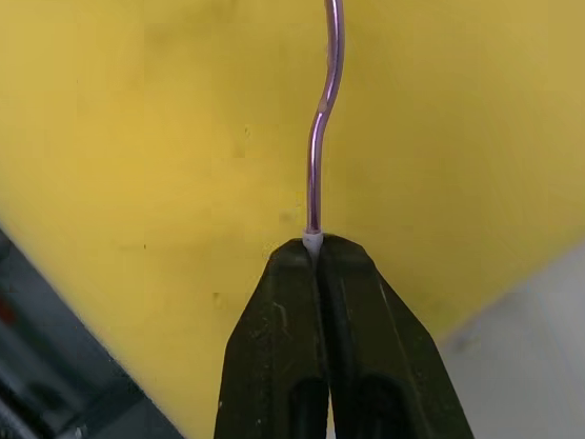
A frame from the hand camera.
Would you say the spot at (357, 360) or the spot at (449, 311) is farther from the camera? Reply in plain English.
Given the spot at (357, 360) and the spot at (449, 311), the farther one from the lens is the spot at (449, 311).
Are the camera and the spot at (99, 203) less than 0.22 meters apart?
Yes
Give me the depth of the spot at (341, 271). Reply in plain English.
The distance from the camera to the spot at (341, 271) comes out to 0.079 meters.
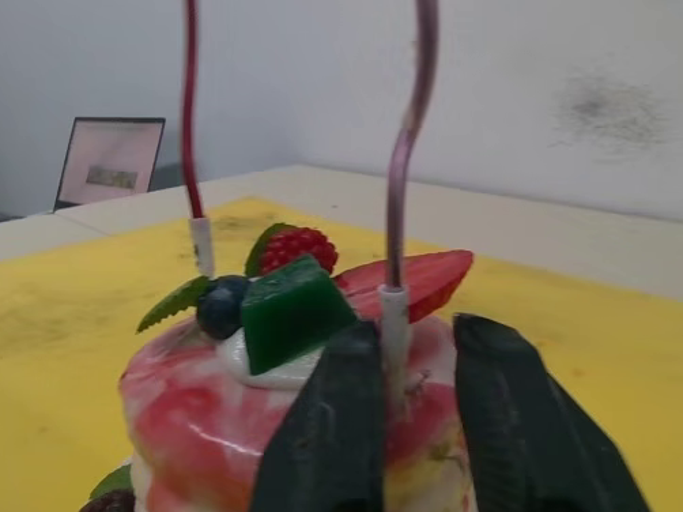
Would you say the spot at (83, 185) or the spot at (350, 401) is farther from the camera? Reply in plain English.
Given the spot at (83, 185) and the spot at (350, 401), the farther one from the lens is the spot at (83, 185).
Are the camera and the spot at (41, 315) less than 0.2 meters apart?
No
Give me the depth of the spot at (174, 466). Reply in plain English.
The distance from the camera to the spot at (174, 466) comes out to 0.105 meters.
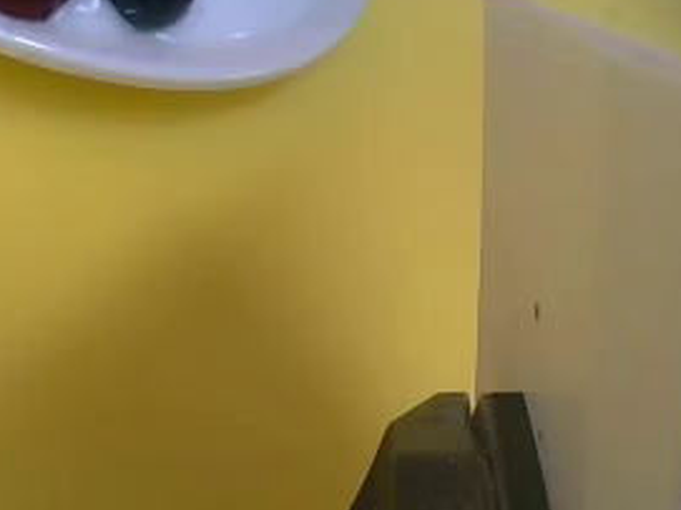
Would you say the spot at (189, 212) or the spot at (330, 8) is farther from the camera? Reply in plain English.
Given the spot at (189, 212) and the spot at (330, 8), the farther one from the lens is the spot at (330, 8).
Are the camera and the spot at (245, 8) less than 0.3 meters apart?
Yes
Give me the depth of the spot at (549, 430). Reply in plain English.
The distance from the camera to the spot at (549, 430) comes out to 0.067 meters.
